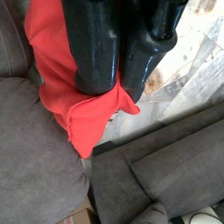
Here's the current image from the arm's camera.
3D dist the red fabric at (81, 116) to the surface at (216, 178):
102 cm
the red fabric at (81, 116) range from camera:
9 cm
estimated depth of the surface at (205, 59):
104 cm
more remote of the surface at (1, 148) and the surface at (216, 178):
The surface at (216, 178)
